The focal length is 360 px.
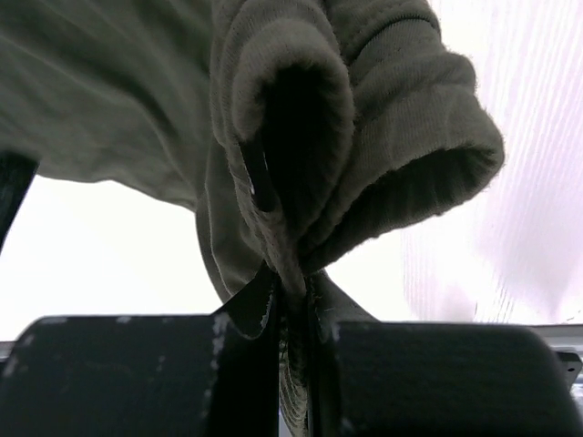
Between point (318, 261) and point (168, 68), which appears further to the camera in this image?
point (168, 68)

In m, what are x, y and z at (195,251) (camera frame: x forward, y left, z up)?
(0.330, 0.094, -0.041)

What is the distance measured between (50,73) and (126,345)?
0.899 ft

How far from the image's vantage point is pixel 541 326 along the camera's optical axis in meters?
0.352

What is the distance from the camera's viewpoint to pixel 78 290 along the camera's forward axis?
373 mm

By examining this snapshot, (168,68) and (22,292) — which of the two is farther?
(22,292)

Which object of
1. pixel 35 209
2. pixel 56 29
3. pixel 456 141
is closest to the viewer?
pixel 456 141

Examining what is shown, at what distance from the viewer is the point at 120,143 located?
0.263 m

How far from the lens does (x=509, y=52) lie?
221 millimetres

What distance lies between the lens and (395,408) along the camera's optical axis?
0.032m

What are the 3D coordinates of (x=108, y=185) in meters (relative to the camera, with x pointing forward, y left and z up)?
(0.295, 0.157, 0.018)

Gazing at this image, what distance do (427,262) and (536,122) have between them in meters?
0.142

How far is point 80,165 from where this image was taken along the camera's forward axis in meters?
0.283

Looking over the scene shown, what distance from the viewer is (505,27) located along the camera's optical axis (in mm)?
214

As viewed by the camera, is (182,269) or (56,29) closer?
(56,29)

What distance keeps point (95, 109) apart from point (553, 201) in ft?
1.175

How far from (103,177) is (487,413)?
12.39 inches

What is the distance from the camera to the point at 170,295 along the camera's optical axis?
1.207 ft

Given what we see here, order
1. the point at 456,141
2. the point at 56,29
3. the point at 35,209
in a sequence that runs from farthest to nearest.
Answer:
1. the point at 35,209
2. the point at 56,29
3. the point at 456,141

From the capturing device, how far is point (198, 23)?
0.208 metres

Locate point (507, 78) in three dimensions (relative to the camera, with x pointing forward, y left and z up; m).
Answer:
(0.230, -0.140, 0.084)

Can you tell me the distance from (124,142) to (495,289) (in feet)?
1.164

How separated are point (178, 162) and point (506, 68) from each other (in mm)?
231
